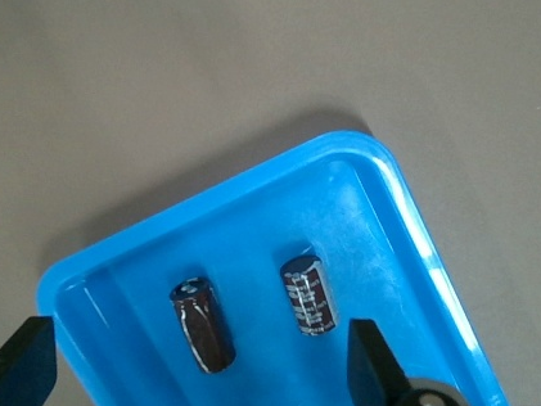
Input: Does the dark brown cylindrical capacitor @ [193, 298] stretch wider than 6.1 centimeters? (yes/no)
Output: No
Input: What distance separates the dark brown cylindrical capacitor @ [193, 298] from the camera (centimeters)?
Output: 33.9 centimeters
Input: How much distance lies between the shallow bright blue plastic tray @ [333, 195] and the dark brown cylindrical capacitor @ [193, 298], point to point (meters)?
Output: 0.119 meters
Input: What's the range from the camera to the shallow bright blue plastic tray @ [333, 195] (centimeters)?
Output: 34.2 centimeters
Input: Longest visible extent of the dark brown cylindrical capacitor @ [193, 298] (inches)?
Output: 2.6 inches
